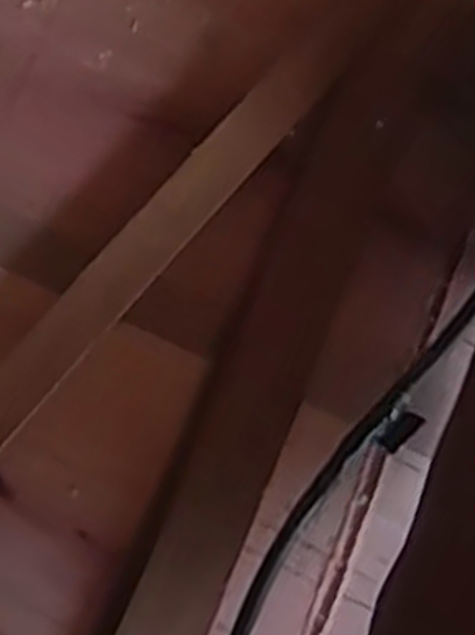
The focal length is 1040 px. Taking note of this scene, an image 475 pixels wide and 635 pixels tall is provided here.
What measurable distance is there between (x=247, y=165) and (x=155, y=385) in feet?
0.392

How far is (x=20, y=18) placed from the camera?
539 mm

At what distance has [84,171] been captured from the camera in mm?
529

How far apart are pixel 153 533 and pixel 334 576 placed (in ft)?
0.282

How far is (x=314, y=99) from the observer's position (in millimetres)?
532

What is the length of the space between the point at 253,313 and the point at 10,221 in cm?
13.1

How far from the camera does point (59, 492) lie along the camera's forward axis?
50.1 centimetres

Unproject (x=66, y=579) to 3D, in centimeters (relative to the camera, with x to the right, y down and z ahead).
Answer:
(-8.0, 12.2, 49.3)

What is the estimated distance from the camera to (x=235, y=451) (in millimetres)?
504

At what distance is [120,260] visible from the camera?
19.81 inches

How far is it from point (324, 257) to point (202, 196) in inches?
2.65

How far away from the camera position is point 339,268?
0.524 metres

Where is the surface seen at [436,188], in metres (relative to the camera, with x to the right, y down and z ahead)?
(0.098, -0.065, 0.532)

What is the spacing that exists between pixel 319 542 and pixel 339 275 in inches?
4.99

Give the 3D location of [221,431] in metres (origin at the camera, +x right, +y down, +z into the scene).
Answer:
(-0.009, 0.053, 0.506)

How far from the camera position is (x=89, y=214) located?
20.51 inches

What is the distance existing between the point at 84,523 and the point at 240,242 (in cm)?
15.8

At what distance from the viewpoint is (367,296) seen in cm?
52.2
